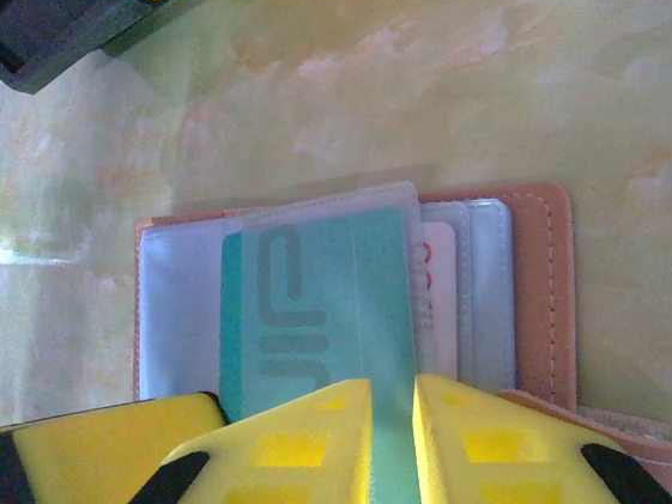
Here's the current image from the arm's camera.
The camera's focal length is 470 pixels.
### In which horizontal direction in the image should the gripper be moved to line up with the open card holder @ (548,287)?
right

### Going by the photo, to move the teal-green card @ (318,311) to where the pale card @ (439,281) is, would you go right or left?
right

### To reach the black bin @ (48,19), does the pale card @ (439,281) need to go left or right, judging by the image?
left

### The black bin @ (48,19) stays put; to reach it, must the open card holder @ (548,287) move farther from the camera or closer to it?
farther

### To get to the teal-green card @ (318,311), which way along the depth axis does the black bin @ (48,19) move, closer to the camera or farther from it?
closer

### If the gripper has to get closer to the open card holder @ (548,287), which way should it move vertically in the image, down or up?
up

